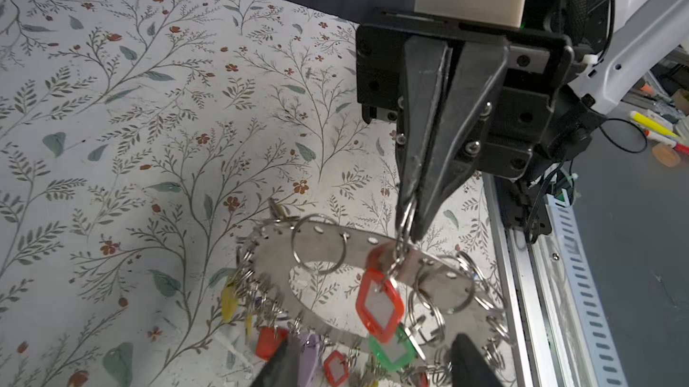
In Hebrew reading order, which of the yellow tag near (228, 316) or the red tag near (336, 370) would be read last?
the yellow tag
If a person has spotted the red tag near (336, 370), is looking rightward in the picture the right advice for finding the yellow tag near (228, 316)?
no
